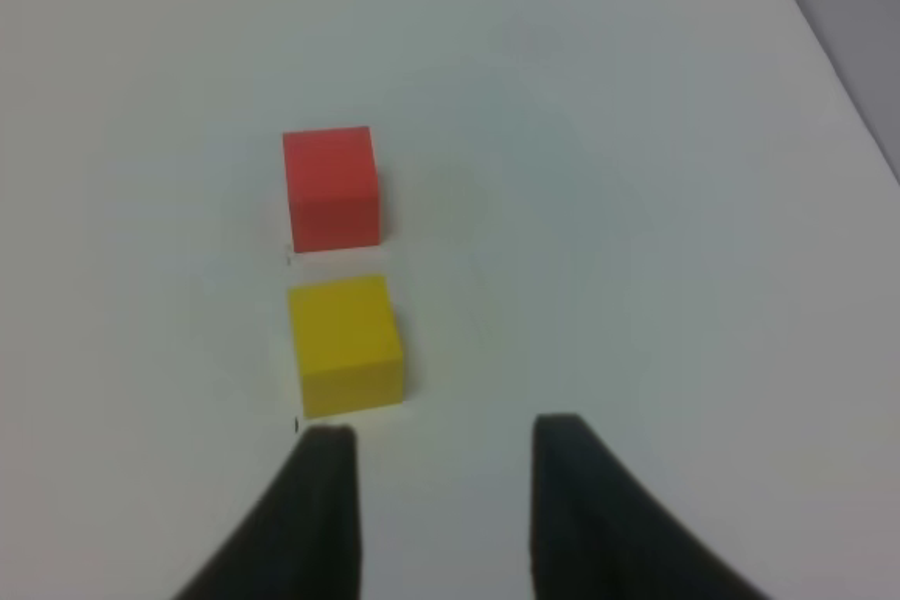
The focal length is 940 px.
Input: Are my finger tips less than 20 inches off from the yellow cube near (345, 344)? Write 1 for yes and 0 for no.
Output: 1
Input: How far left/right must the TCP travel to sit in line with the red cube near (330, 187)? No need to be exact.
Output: 1 inch to the left.
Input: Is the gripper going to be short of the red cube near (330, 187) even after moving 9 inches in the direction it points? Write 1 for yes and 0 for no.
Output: 1
